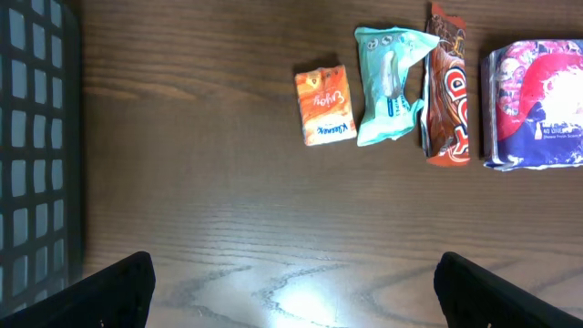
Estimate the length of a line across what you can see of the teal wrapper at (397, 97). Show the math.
Physical size: about 10.7 cm
Endpoints: (397, 28), (398, 137)
Size in the image = sqrt((398 - 397)^2 + (137 - 28)^2) = 109 px
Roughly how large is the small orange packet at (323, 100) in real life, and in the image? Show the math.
Physical size: about 7.4 cm
Endpoints: (318, 69), (331, 141)
Size in the image = sqrt((331 - 318)^2 + (141 - 69)^2) = 73 px
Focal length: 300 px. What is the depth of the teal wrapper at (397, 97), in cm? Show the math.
Depth = focal length * physical size / size in the image = 300 * 10.7 / 109 = 29.4 cm
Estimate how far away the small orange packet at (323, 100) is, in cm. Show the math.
Depth = focal length * physical size / size in the image = 300 * 7.4 / 73 = 30.4 cm
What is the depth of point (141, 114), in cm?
31.6
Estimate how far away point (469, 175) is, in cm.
33.5
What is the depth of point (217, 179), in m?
0.322
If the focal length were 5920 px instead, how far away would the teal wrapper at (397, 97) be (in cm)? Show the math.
Depth = focal length * physical size / size in the image = 5920 * 10.7 / 109 = 581.1 cm
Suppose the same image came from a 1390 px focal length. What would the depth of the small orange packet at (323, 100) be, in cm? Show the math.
Depth = focal length * physical size / size in the image = 1390 * 7.4 / 73 = 140.9 cm
